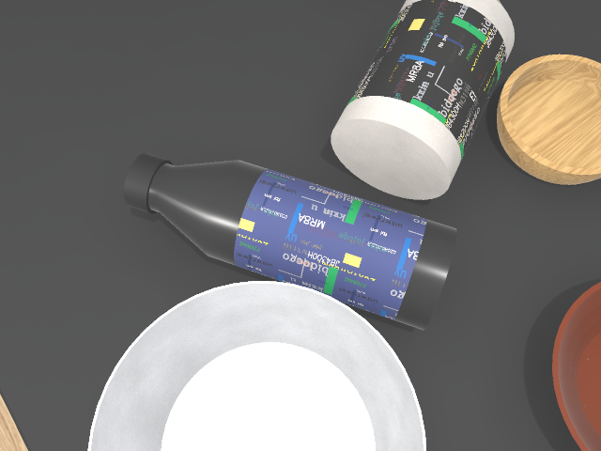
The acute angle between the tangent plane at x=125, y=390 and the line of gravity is 7 deg.
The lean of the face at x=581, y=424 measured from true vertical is 40 deg.
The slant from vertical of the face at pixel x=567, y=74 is 13 deg.
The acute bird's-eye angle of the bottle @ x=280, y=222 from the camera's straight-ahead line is 68 deg.
